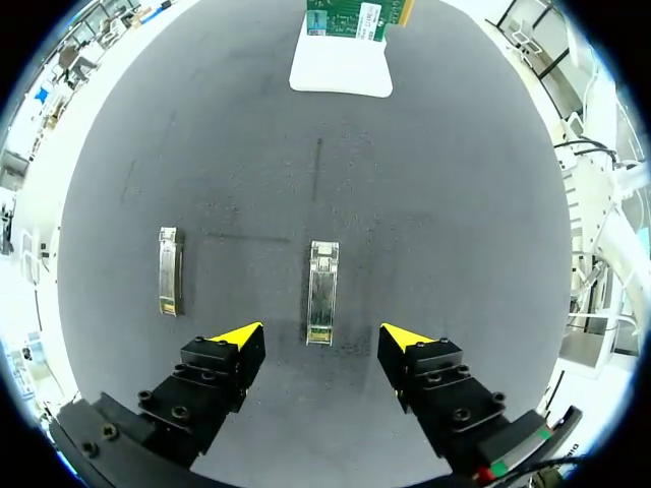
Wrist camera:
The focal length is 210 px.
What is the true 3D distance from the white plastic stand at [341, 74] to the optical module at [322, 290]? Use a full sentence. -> distance from the white plastic stand at [341, 74] to the optical module at [322, 290] is roughly 16.1 centimeters
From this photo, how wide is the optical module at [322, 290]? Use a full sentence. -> For the optical module at [322, 290], the width is 1.5 centimeters.
